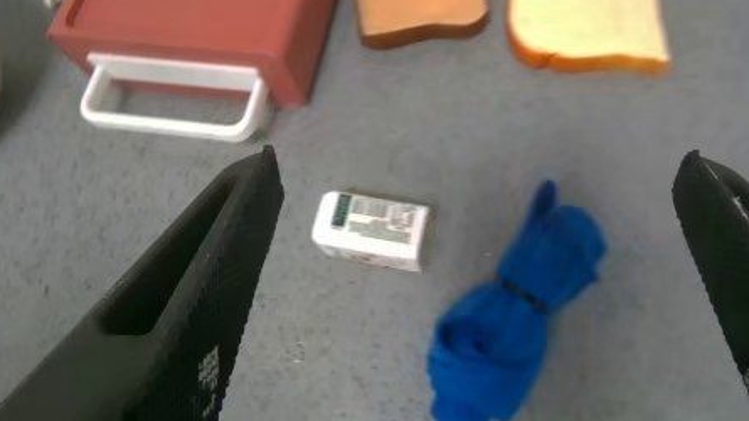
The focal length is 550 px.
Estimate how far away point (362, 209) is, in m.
0.40
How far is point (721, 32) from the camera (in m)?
0.49
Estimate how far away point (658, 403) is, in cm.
37.7
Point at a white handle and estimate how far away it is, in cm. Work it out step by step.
Location: (115, 120)
Endpoints: (85, 90), (266, 107)
Apparent size = sqrt((266 - 85)^2 + (107 - 90)^2) = 182 px
Real size ≈ 15.6 cm
Depth = focal length * real size / apparent size = 550 * 15.6 / 182 = 47.1 cm
